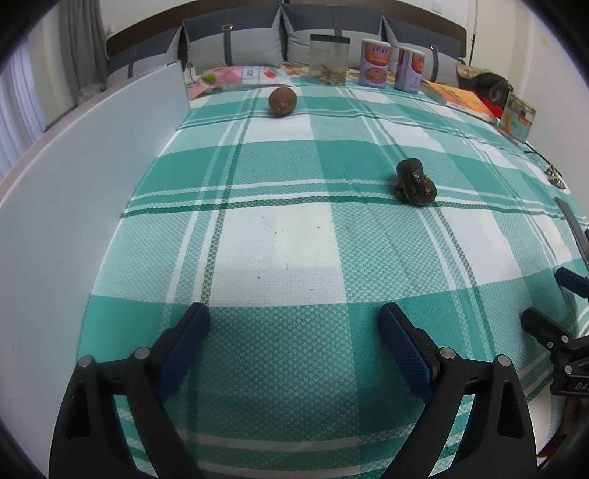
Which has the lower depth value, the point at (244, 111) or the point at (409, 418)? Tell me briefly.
Pretty sure it's the point at (409, 418).

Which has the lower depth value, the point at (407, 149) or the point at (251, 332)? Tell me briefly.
Pretty sure it's the point at (251, 332).

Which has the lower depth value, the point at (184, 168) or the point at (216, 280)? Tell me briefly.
Pretty sure it's the point at (216, 280).

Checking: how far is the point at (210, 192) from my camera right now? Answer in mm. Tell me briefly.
176 millimeters or so.

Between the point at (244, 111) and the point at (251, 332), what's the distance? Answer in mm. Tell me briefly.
~303 millimeters

